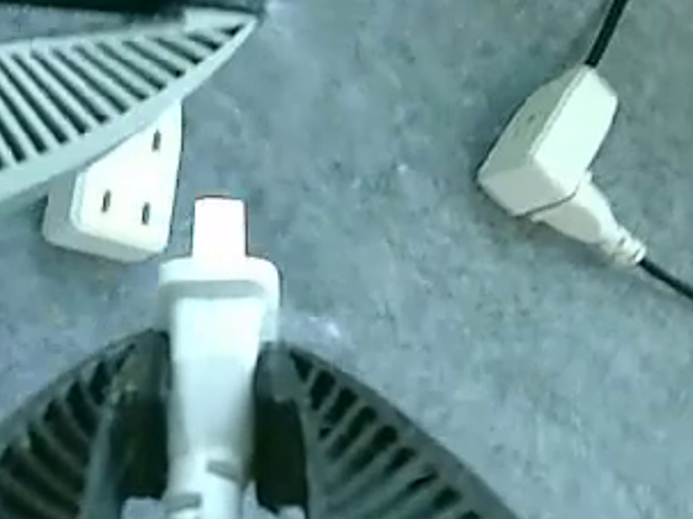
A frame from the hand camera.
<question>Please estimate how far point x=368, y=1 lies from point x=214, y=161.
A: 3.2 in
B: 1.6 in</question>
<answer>A</answer>
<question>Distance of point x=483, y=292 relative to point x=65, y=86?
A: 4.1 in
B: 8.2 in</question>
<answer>B</answer>
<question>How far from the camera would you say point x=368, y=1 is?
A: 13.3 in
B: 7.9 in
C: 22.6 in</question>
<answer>A</answer>
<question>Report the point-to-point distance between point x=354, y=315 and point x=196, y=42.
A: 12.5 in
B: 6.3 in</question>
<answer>B</answer>
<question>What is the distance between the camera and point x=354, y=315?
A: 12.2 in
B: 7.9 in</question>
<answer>A</answer>
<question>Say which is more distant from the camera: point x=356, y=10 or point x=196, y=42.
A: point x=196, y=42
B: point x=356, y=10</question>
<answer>B</answer>
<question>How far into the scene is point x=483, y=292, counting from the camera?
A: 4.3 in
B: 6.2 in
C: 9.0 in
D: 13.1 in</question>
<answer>D</answer>
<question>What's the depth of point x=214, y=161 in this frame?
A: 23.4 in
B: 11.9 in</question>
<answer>B</answer>
